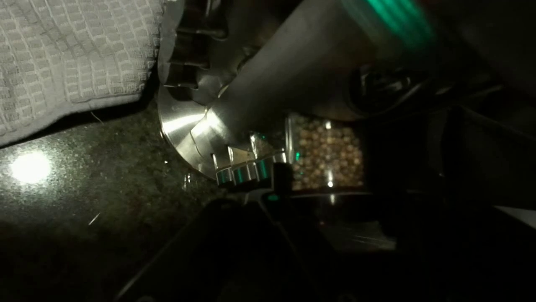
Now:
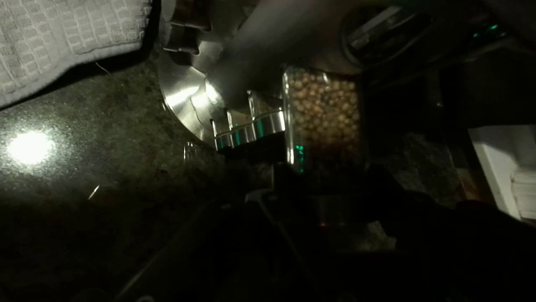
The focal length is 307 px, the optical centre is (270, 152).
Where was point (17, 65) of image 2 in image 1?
[12, 108]
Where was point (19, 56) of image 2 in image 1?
[15, 100]
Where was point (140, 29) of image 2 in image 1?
[140, 82]
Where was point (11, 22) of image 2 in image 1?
[14, 66]
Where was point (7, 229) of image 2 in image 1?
out of view
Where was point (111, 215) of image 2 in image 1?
[85, 271]
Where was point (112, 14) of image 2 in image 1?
[114, 66]
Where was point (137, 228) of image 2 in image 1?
[111, 286]
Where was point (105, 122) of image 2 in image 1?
[93, 170]
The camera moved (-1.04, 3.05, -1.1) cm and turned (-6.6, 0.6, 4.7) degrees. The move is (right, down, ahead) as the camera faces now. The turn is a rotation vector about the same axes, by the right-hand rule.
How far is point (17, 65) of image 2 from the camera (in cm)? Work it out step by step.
Match in image 1: (12, 108)
Lens distortion: small
With the camera's turn undone = (12, 108) rotated by (6.6, -0.6, -4.7) degrees = (-3, 93)
Disparity in y = 93 - 65 = 28 px
Pixels from centre = 93 - 152 = -59 px
Depth = (focal length · move down - pixels from centre · move ahead) / disparity = (307 · 3.05 - (-59) · (-1.1)) / 28 = (936.35 - 64.9) / 28 = 871.45 / 28 = 31.1 cm
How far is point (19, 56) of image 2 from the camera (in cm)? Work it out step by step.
Match in image 1: (15, 100)
Lens distortion: small
With the camera's turn undone = (15, 100) rotated by (6.6, -0.6, -4.7) degrees = (-1, 84)
Disparity in y = 84 - 56 = 28 px
Pixels from centre = 84 - 152 = -68 px
Depth = (focal length · move down - pixels from centre · move ahead) / disparity = (307 · 3.05 - (-68) · (-1.1)) / 28 = (936.35 - 74.8) / 28 = 861.55 / 28 = 30.8 cm
